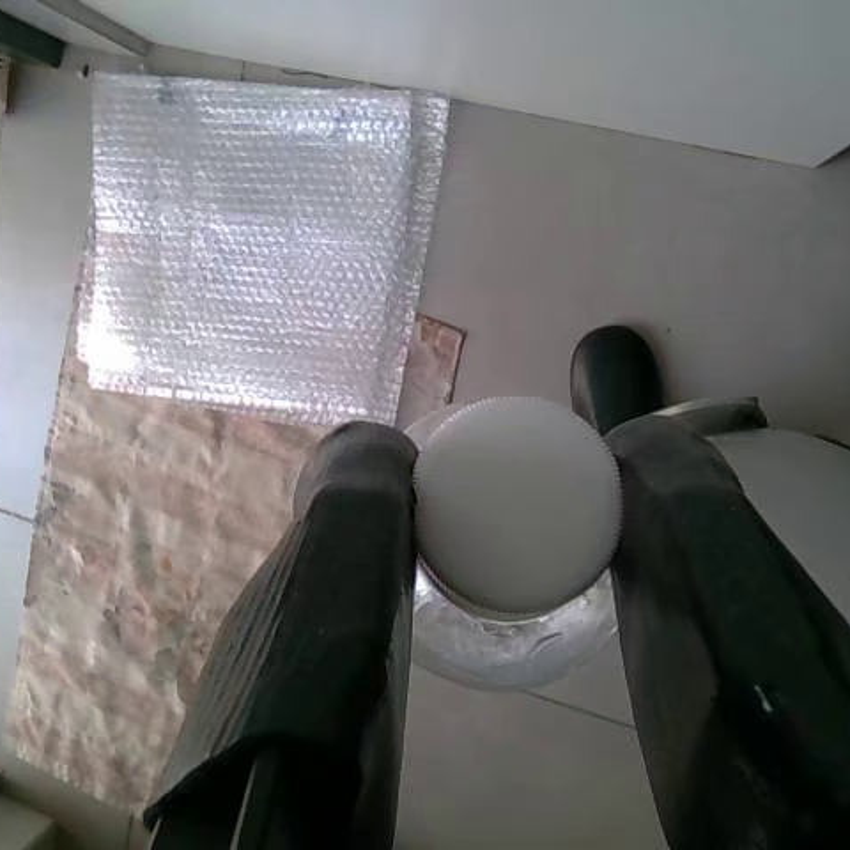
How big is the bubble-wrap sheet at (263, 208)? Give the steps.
Physical span ~ 28.8 cm
Edge pixels: (250, 410), (271, 85)
Span in the image = sqrt((271 - 250)**2 + (410 - 85)**2) = 326 px
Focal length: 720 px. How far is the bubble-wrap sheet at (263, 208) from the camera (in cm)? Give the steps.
Depth = focal length * physical span / span in the image = 720 * 28.8 / 326 = 63.6 cm
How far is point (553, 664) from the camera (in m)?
0.121
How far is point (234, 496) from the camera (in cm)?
70.9
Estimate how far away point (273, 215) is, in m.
0.634
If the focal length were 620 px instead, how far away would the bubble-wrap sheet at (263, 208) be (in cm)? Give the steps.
Depth = focal length * physical span / span in the image = 620 * 28.8 / 326 = 54.8 cm
